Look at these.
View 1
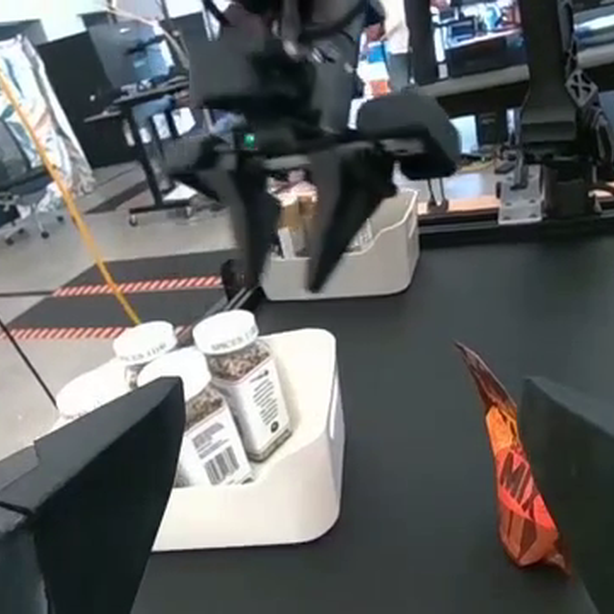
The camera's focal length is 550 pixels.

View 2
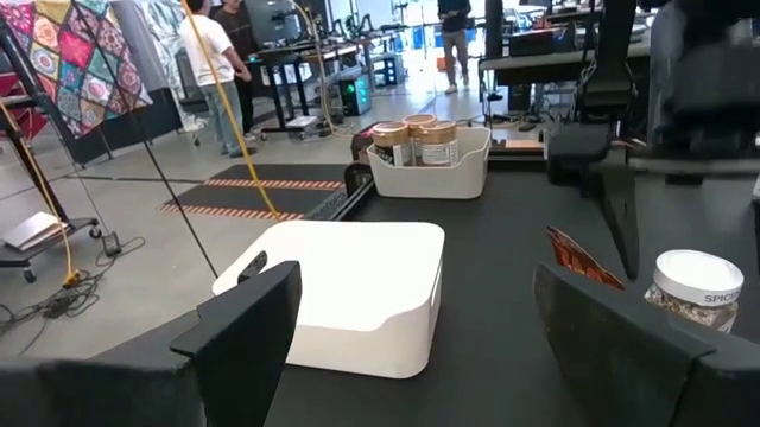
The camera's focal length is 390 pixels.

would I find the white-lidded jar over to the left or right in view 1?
Left
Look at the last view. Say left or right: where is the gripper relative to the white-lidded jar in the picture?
Left
